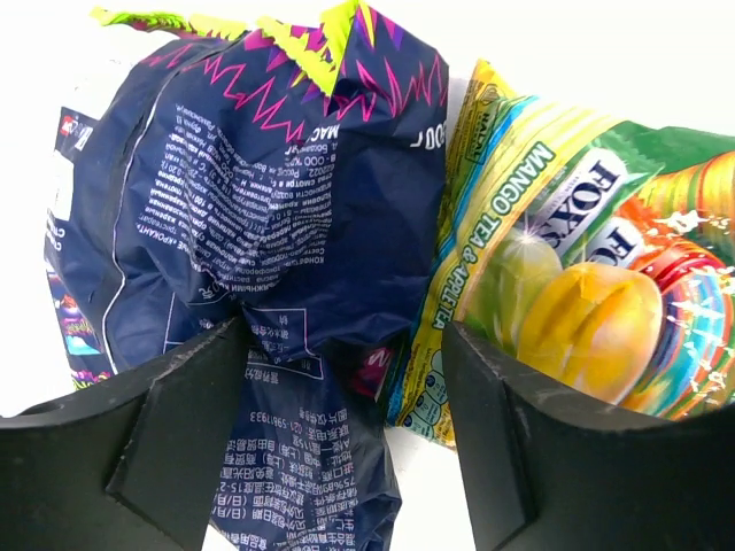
**left/right distance from the fingertips to the dark blue bag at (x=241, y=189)
Tell me briefly.**
Something like 2.2 centimetres to the left.

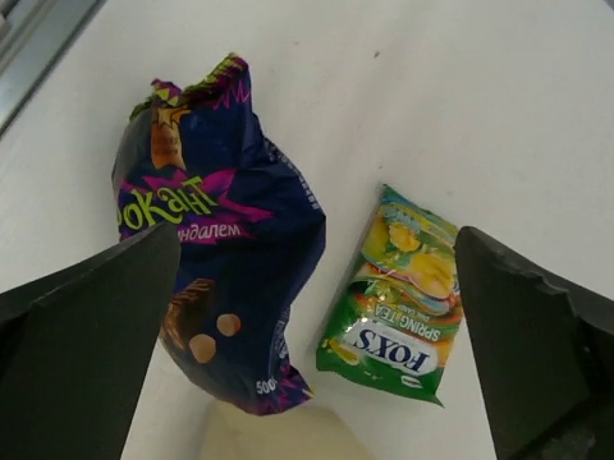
**left/right distance from the fingertips to the dark blue bag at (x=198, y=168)
Tell me briefly.**
Something like 6.9 centimetres to the left.

